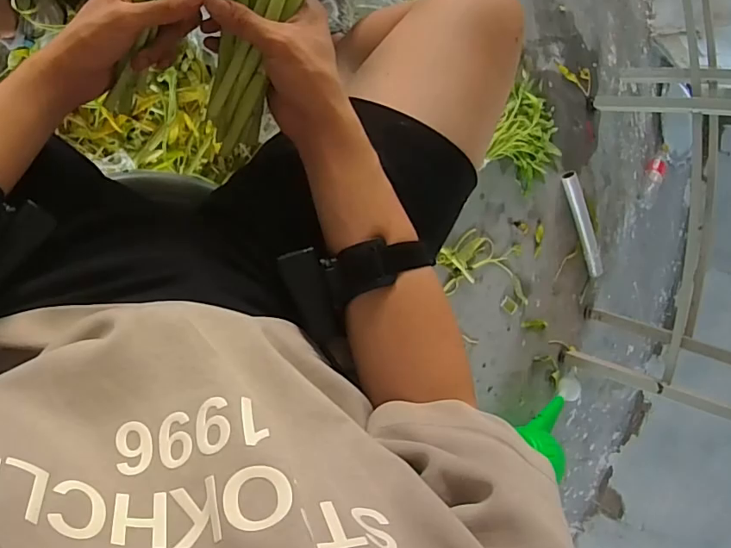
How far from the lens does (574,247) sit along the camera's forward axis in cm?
141.5

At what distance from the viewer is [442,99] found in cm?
44.7

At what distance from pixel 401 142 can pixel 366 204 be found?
8.7 cm

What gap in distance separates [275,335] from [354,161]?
0.140 meters

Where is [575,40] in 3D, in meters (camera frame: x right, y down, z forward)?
(0.649, -0.633, 1.337)

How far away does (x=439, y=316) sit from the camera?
0.405 m

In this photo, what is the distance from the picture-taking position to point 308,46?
367 millimetres

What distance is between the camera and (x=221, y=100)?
39.0 cm

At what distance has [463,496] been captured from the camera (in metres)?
0.292

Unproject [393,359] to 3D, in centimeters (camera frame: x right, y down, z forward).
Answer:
(2.3, 6.3, 39.9)

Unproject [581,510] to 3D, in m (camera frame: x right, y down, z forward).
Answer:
(0.846, 0.825, 1.682)

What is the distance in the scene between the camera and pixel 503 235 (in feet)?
4.205

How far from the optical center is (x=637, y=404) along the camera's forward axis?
1.749 metres

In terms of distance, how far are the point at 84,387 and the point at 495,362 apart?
1.193 m

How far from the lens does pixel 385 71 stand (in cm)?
47.3
